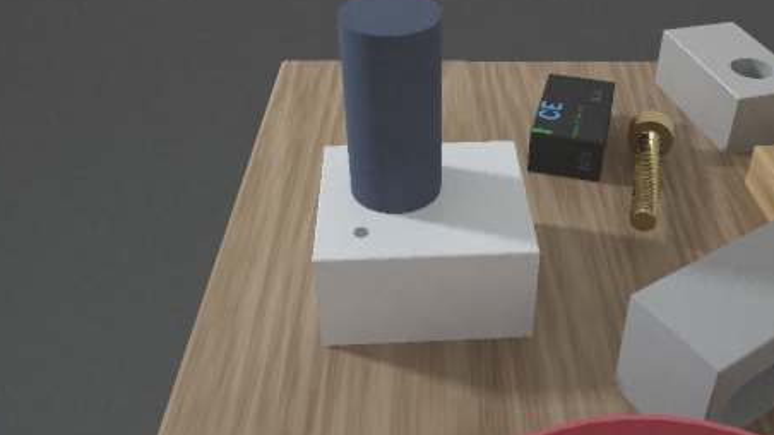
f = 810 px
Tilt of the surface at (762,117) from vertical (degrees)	0°
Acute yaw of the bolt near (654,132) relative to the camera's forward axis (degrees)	20°
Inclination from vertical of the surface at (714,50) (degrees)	90°
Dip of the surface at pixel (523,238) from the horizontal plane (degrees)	0°
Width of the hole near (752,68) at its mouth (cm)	1.9 centimeters
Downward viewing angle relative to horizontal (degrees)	39°
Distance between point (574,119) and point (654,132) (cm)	3.5 centimeters
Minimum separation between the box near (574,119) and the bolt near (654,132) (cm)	0.9 centimeters
